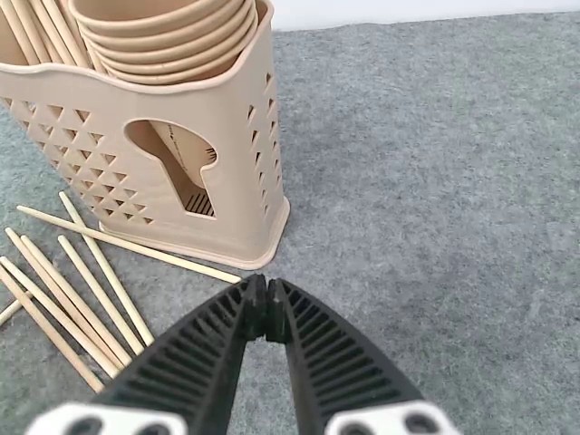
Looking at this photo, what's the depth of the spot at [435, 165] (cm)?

34.5 cm.

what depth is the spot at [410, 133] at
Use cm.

36.8 cm.

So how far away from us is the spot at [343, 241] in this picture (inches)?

12.0 in.

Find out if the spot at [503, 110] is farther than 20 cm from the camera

Yes.

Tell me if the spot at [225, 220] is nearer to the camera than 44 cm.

Yes.

